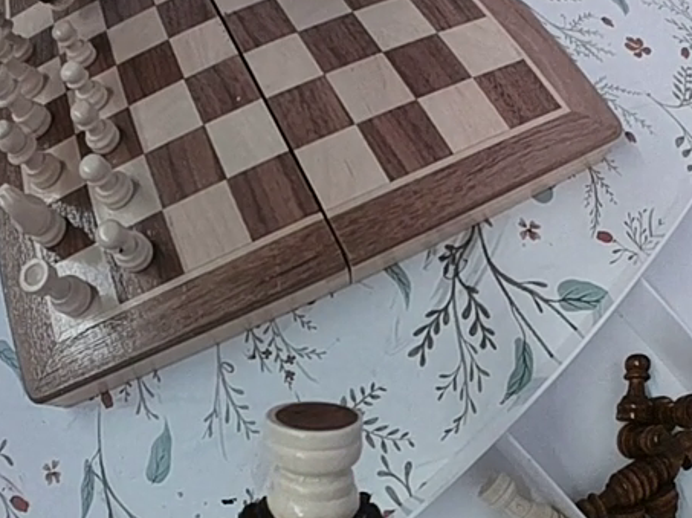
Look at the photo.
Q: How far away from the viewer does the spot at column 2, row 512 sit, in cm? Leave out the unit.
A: 18.6
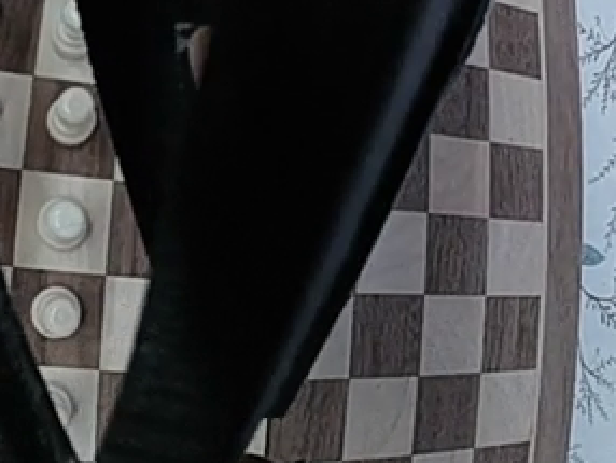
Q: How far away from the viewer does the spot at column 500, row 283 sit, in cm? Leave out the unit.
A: 28.9
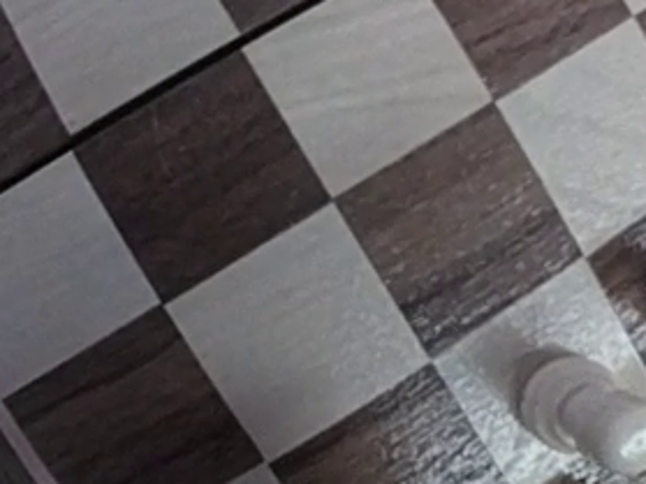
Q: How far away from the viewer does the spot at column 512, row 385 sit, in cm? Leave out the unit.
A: 12.5
